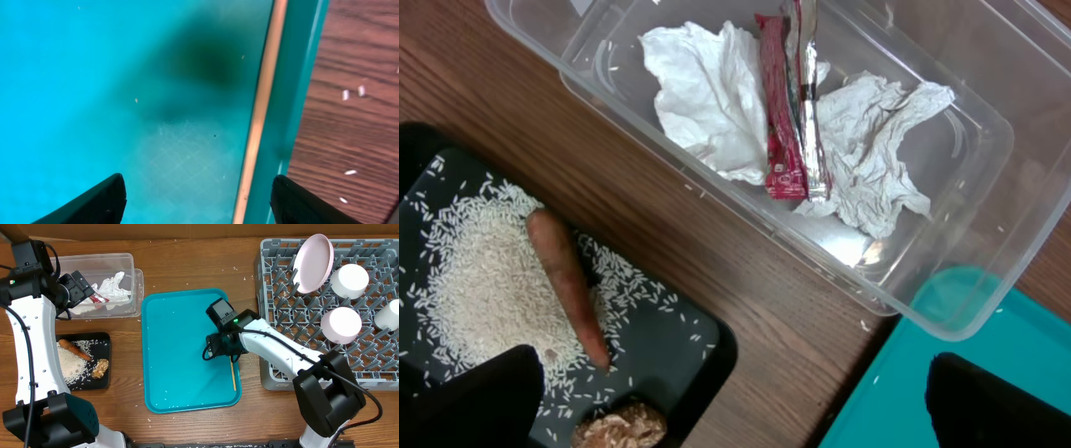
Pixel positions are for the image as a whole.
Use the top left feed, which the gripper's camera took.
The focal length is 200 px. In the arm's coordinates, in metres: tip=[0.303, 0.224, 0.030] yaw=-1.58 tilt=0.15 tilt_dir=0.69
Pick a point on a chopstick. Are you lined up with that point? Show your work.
Chopstick: pixel (254, 134)
Where the gripper would land: (203, 147)
Gap right in the picture ≈ 0.031 m
Gap up in the picture ≈ 0.012 m
Picture right, in the arm's axes = (cos(yaw), sin(yaw)) = (cos(-1.58), sin(-1.58)) = (-0.009, -1.000)
Picture up, in the arm's axes = (-sin(yaw), cos(yaw)) = (1.000, -0.009)
Move = gap right × picture right + gap up × picture up = 0.031 × (-0.009, -1.000) + 0.012 × (1.000, -0.009) = (0.012, -0.031) m
Target = tip + move = (0.303, 0.224) + (0.012, -0.031) = (0.315, 0.193) m
Length of the move = √(0.012² + (-0.031)²) = 0.033 m
Lined up (within 0.02 m)? 0.033 ≥ 0.02, so no
